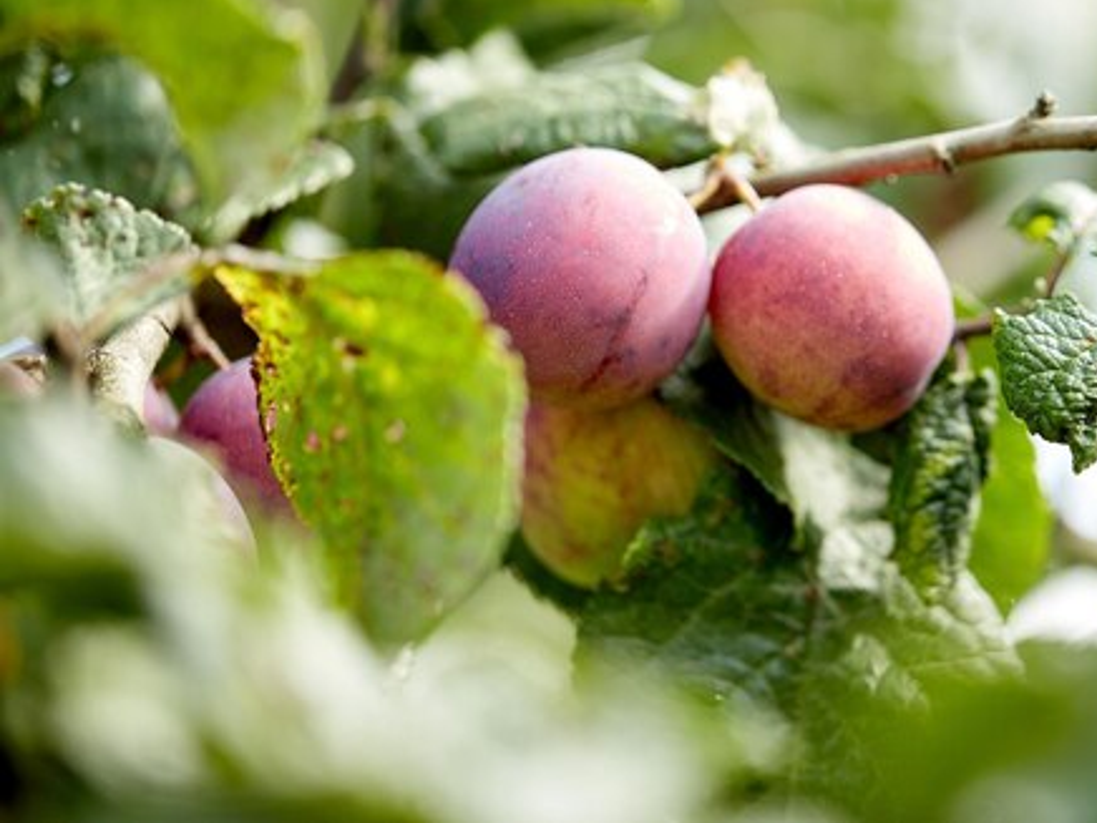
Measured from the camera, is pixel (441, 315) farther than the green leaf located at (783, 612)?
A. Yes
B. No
B. No
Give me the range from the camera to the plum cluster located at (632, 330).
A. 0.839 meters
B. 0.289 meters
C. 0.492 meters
C. 0.492 meters
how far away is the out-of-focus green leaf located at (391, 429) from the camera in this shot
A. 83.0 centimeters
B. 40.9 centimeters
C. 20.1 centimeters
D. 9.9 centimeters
B. 40.9 centimeters
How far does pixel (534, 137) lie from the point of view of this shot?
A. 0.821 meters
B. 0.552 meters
B. 0.552 meters
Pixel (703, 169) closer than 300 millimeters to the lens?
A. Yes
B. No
B. No
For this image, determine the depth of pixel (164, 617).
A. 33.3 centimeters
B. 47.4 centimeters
A. 33.3 centimeters
